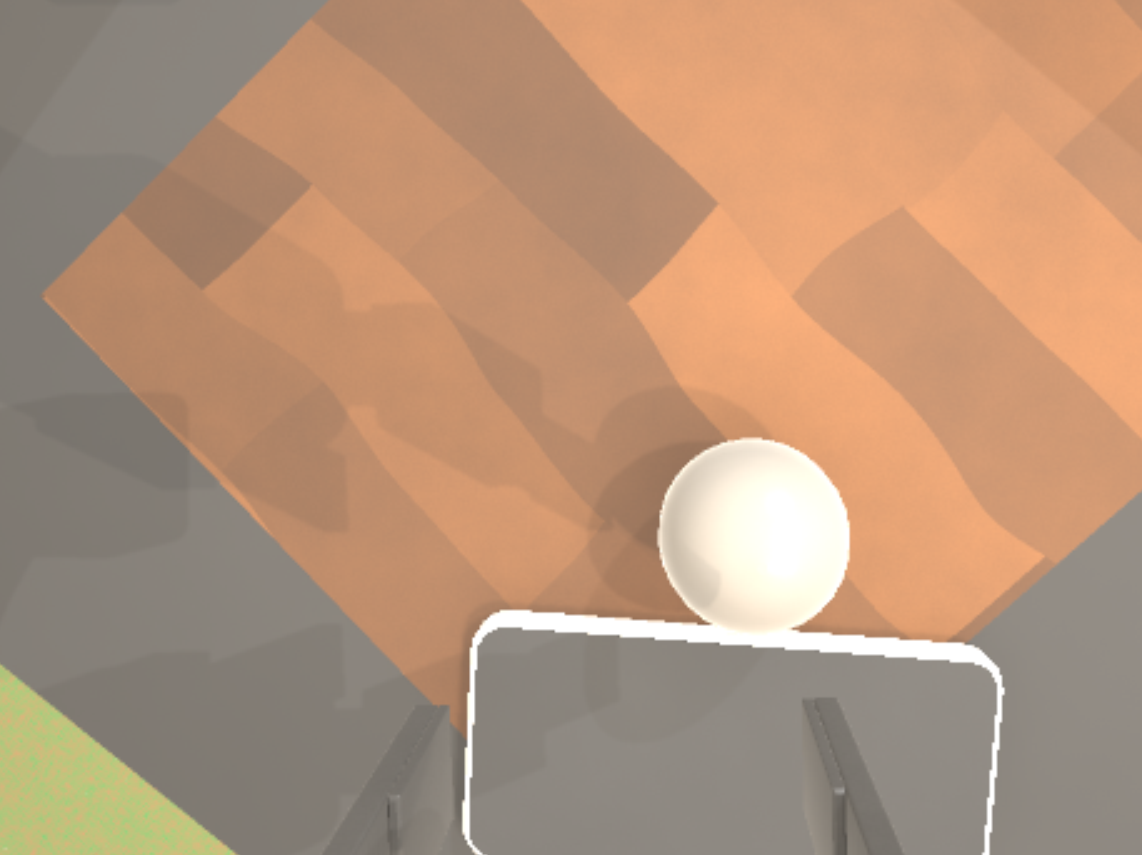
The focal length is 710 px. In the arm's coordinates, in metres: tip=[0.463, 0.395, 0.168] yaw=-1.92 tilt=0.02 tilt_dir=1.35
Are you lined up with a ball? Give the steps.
Ball: pixel (753, 536)
Spot straight below the gripper: (647, 586)
Gap right in the picture ≈ 0.027 m
Gap up in the picture ≈ 0.031 m
Picture right, in the arm's axes = (cos(yaw), sin(yaw)) = (cos(-1.92), sin(-1.92)) = (-0.342, -0.940)
Picture up, in the arm's axes = (-sin(yaw), cos(yaw)) = (0.940, -0.342)
Move = gap right * picture right + gap up * picture up = 0.027 * (-0.342, -0.940) + 0.031 * (0.940, -0.342) = (0.020, -0.036) m
New position = tip + move = (0.463, 0.395) + (0.020, -0.036) = (0.483, 0.359) m
Length of the move = sqrt(0.020^2 + (-0.036)^2) = 0.041 m
Lined up (within 0.02 m)? 0.041 >= 0.02, so no
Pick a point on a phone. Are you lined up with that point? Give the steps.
Phone: pixel (715, 746)
Spot straight below the gripper: (647, 586)
Gap right in the picture ≈ 0.018 m
Gap up in the picture ≈ -0.044 m
Picture right, in the arm's axes = (cos(yaw), sin(yaw)) = (cos(-1.92), sin(-1.92)) = (-0.342, -0.940)
Picture up, in the arm's axes = (-sin(yaw), cos(yaw)) = (0.940, -0.342)
Move = gap right * picture right + gap up * picture up = 0.018 * (-0.342, -0.940) + (-0.044) * (0.940, -0.342) = (-0.048, -0.002) m
New position = tip + move = (0.463, 0.395) + (-0.048, -0.002) = (0.415, 0.393) m
Length of the move = sqrt((-0.048)^2 + (-0.002)^2) = 0.048 m
Lined up (within 0.02 m)? 0.048 >= 0.02, so no
